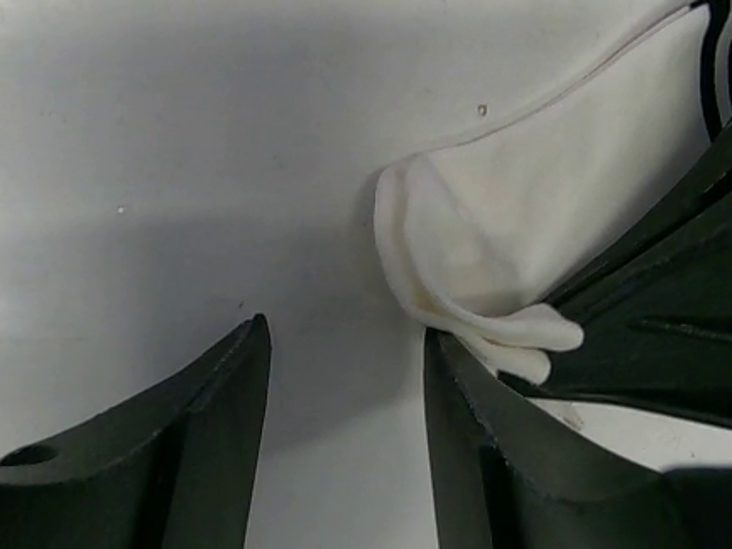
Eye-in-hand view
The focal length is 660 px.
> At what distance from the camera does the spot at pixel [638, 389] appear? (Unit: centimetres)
16.8 cm.
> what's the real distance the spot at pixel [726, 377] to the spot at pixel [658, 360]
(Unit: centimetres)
1.8 cm.
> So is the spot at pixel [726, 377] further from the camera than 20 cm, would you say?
No.
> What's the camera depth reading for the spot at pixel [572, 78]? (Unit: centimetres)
17.2 cm.
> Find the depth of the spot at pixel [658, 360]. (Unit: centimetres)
16.4 cm.
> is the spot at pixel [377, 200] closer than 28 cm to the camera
Yes.
